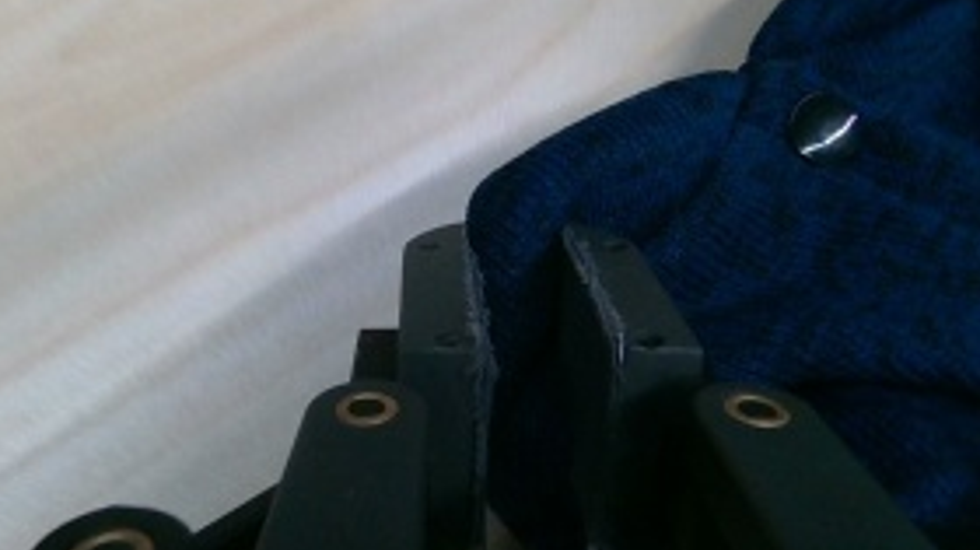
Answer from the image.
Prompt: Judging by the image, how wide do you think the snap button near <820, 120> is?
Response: 1.1 cm or so.

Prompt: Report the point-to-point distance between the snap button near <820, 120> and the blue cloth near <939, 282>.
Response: 3.2 cm or so.

